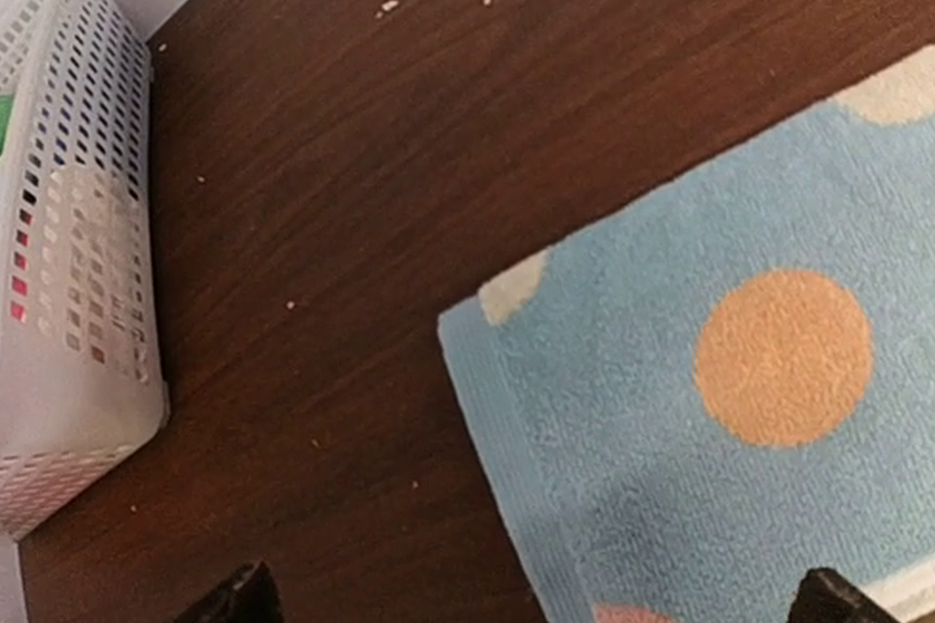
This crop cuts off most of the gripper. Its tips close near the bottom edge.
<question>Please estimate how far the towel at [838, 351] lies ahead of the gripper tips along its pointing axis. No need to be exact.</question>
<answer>6 centimeters</answer>
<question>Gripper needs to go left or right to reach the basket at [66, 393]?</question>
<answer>left</answer>
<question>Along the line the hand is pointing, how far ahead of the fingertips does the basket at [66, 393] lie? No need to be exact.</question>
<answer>9 centimeters</answer>
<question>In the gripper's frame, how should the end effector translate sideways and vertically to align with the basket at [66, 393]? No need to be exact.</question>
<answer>17 centimeters to the left, 3 centimeters down</answer>
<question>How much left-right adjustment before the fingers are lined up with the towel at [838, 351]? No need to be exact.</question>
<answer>7 centimeters to the right</answer>
